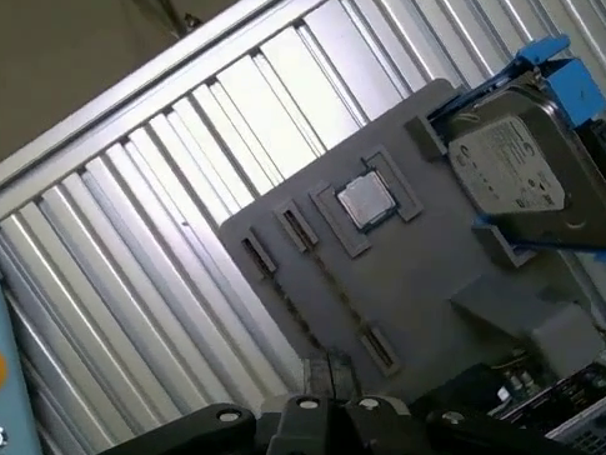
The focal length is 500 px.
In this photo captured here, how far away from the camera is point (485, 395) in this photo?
0.309 m

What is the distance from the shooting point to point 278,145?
37.5 cm

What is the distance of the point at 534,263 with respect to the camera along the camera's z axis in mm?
380

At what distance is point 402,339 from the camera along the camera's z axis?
375mm

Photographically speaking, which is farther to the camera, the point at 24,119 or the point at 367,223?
the point at 24,119

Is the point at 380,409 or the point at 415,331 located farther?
the point at 415,331

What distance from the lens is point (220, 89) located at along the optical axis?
0.374m

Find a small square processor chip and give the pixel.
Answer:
[366,196]

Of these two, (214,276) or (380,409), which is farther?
(214,276)

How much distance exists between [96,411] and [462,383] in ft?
0.904

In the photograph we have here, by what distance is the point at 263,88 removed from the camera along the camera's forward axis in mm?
373

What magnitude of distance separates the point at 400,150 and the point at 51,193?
265mm

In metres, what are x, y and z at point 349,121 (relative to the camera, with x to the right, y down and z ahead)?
(0.035, -0.080, 0.376)

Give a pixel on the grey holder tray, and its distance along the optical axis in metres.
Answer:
[429,268], 0.375 metres

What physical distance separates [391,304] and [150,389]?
0.648ft

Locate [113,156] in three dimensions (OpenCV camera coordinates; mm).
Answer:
(-144, -53, 371)

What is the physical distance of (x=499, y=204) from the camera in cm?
33.1

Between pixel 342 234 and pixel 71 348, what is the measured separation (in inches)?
8.88

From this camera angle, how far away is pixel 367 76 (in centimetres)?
37.5
